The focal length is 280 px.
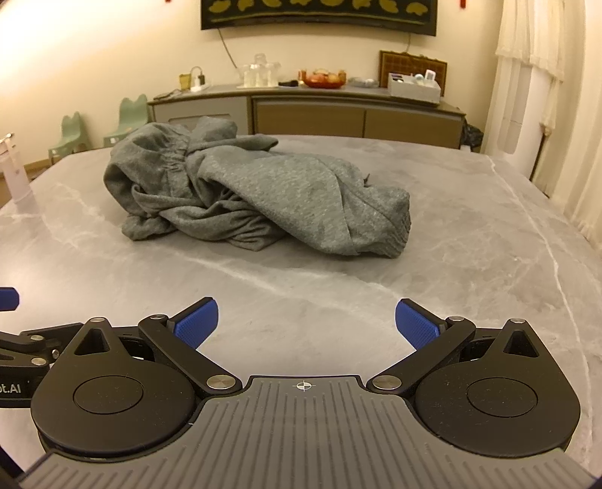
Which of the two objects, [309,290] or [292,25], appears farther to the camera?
[292,25]

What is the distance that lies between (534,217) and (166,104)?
1.743 m

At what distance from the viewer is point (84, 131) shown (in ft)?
5.677

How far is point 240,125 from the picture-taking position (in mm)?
1429

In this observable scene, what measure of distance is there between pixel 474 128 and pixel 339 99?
3.310 feet

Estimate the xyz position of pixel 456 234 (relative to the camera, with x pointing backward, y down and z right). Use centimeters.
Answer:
(-36.5, -0.9, 21.7)

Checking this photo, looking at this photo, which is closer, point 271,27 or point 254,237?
point 254,237

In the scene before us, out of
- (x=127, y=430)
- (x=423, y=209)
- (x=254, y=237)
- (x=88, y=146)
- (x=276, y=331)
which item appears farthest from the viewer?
(x=88, y=146)

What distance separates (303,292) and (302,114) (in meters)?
1.285

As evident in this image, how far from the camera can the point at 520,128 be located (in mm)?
1204

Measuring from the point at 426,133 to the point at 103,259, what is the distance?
152.5 cm

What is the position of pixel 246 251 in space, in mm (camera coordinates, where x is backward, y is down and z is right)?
(-329, 12, -71)

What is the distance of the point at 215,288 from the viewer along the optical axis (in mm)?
286

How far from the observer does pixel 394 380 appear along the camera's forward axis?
6.1 centimetres

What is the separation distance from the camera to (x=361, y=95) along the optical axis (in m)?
1.285

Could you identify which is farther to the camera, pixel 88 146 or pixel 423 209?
pixel 88 146

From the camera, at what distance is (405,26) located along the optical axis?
120.9cm

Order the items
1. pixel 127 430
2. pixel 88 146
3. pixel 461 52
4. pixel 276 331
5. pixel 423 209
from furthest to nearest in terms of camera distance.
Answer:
pixel 88 146
pixel 461 52
pixel 423 209
pixel 276 331
pixel 127 430

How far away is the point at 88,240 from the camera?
13.72 inches

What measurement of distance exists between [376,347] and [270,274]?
13.6cm

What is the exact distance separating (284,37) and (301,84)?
0.363 metres

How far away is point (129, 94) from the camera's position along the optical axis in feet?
5.193

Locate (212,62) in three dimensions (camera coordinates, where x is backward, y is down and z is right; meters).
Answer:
(-1.485, -1.170, -0.615)
